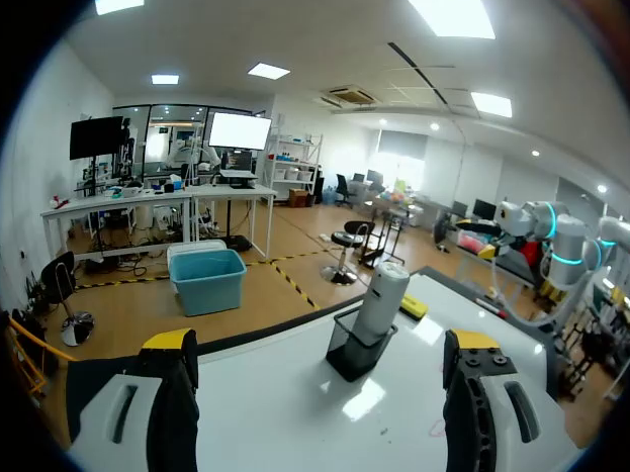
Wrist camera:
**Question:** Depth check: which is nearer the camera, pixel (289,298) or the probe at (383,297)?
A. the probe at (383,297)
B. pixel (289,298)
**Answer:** A

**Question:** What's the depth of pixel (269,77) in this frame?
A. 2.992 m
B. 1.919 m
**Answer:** A

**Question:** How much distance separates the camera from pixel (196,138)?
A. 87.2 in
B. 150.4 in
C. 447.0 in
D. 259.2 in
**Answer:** A

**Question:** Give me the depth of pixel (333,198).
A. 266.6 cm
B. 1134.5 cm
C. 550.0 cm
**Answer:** C

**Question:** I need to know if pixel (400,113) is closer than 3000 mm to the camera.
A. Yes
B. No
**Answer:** B

